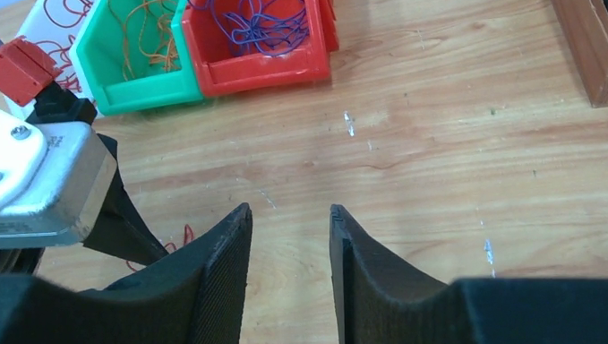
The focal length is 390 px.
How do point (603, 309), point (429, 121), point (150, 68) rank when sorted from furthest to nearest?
point (150, 68), point (429, 121), point (603, 309)

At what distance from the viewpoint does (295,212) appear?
295 millimetres

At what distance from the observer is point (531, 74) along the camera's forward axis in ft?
0.919

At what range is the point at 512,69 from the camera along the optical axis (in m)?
0.287

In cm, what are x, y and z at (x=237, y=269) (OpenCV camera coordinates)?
(-2.0, 3.0, 11.9)

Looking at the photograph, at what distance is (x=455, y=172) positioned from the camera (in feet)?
0.871

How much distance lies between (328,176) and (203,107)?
163mm

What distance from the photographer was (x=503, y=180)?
25.1 cm

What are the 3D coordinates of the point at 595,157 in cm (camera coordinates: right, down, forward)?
(18.4, -0.9, 23.8)

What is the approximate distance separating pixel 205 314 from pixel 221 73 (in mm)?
285

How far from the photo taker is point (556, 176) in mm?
241

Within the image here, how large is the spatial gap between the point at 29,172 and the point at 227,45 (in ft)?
0.887

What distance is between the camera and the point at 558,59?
278mm

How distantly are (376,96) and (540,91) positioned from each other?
0.390ft

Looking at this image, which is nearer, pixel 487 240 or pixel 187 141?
pixel 487 240

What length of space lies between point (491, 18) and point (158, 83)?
0.299 meters

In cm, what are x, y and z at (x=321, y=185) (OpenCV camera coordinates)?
(1.3, 1.1, 29.8)

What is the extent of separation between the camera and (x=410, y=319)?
0.150 ft

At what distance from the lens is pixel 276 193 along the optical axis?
1.013 feet

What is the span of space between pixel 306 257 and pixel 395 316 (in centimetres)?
23.2

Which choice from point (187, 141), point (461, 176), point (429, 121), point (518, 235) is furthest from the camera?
point (187, 141)

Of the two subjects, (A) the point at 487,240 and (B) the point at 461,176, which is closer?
(A) the point at 487,240

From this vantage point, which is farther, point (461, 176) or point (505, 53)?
point (505, 53)
